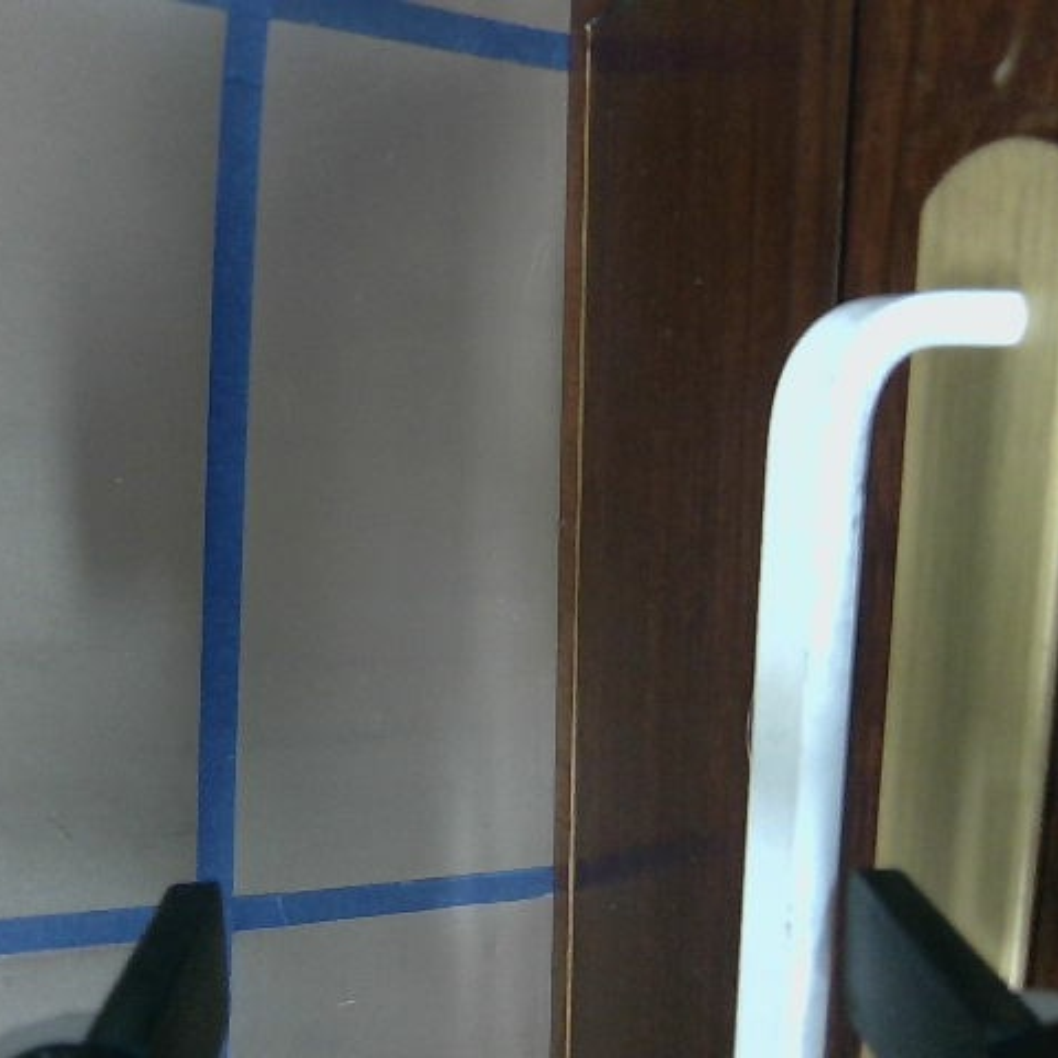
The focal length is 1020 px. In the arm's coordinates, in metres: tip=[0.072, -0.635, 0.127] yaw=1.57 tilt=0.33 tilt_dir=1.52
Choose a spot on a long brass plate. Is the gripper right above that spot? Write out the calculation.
Long brass plate: pixel (995, 552)
Spot straight below the gripper: (344, 687)
Gap right in the image: about 0.062 m
Gap up in the image: about 0.054 m
Image right, in the arm's axes = (cos(yaw), sin(yaw)) = (cos(1.57), sin(1.57)) = (0.001, 1.000)
Image up, in the arm's axes = (-sin(yaw), cos(yaw)) = (-1.000, 0.001)
Move = gap right * image right + gap up * image up = 0.062 * (0.001, 1.000) + 0.054 * (-1.000, 0.001) = (-0.054, 0.062) m
Target = tip + move = (0.072, -0.635) + (-0.054, 0.062) = (0.018, -0.573) m
Distance to move = sqrt((-0.054)^2 + 0.062^2) = 0.082 m
Lined up (within 0.02 m)? 0.082 >= 0.02, so no
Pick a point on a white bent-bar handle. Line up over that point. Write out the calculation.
White bent-bar handle: pixel (807, 660)
Spot straight below the gripper: (344, 687)
Gap right in the image: about 0.033 m
Gap up in the image: about 0.040 m
Image right, in the arm's axes = (cos(yaw), sin(yaw)) = (cos(1.57), sin(1.57)) = (0.001, 1.000)
Image up, in the arm's axes = (-sin(yaw), cos(yaw)) = (-1.000, 0.001)
Move = gap right * image right + gap up * image up = 0.033 * (0.001, 1.000) + 0.040 * (-1.000, 0.001) = (-0.040, 0.033) m
Target = tip + move = (0.072, -0.635) + (-0.040, 0.033) = (0.032, -0.602) m
Distance to move = sqrt((-0.040)^2 + 0.033^2) = 0.052 m
Lined up already (within 0.02 m)? 0.052 >= 0.02, so no
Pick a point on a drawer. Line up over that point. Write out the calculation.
Drawer: pixel (973, 67)
Spot straight below the gripper: (344, 687)
Gap right in the image: about 0.066 m
Gap up in the image: about 0.125 m
Image right, in the arm's axes = (cos(yaw), sin(yaw)) = (cos(1.57), sin(1.57)) = (0.001, 1.000)
Image up, in the arm's axes = (-sin(yaw), cos(yaw)) = (-1.000, 0.001)
Move = gap right * image right + gap up * image up = 0.066 * (0.001, 1.000) + 0.125 * (-1.000, 0.001) = (-0.125, 0.066) m
Target = tip + move = (0.072, -0.635) + (-0.125, 0.066) = (-0.053, -0.569) m
Distance to move = sqrt((-0.125)^2 + 0.066^2) = 0.141 m
Lined up already (within 0.02 m)? 0.141 >= 0.02, so no
